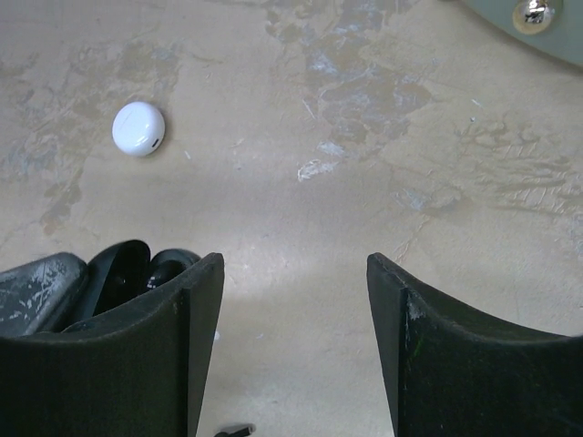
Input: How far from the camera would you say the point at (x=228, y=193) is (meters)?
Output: 0.300 meters.
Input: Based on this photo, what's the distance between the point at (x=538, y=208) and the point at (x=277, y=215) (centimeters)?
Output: 18.3 centimeters.
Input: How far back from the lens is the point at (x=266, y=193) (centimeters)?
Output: 29.0 centimeters.
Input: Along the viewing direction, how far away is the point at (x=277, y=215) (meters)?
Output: 0.285 meters.
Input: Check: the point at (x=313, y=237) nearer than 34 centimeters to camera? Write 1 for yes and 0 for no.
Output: 1
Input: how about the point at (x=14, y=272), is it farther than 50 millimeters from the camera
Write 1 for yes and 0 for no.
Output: 1
